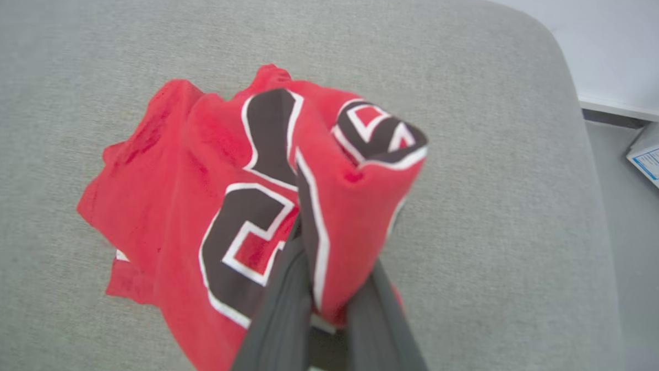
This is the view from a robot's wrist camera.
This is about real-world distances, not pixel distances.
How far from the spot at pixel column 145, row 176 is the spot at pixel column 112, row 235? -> 0.043 meters.
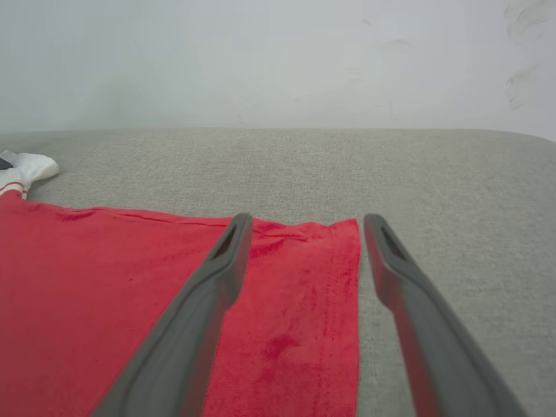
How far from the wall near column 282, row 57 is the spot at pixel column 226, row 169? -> 0.280 meters.
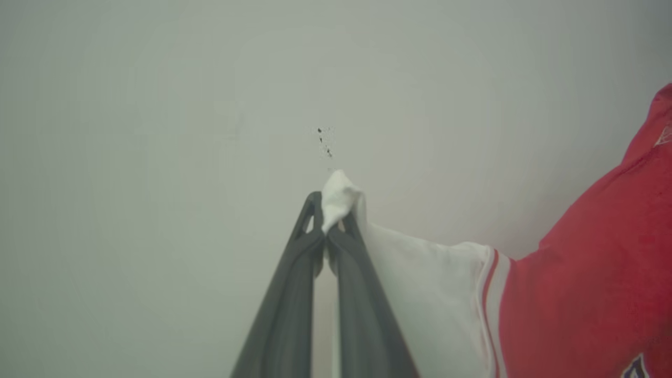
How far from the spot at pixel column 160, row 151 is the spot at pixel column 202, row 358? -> 0.237 meters.
